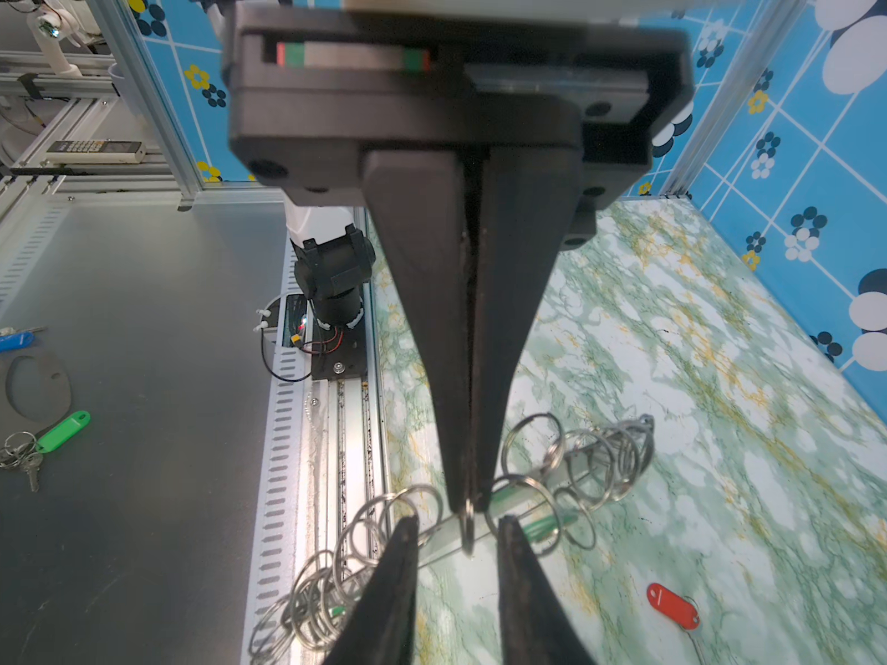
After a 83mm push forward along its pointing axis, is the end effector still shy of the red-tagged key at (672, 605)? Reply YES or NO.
YES
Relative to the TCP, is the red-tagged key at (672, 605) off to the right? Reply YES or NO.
YES
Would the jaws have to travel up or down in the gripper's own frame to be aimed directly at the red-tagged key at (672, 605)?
down
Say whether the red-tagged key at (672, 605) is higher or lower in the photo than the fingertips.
lower
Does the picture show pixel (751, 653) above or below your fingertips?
below
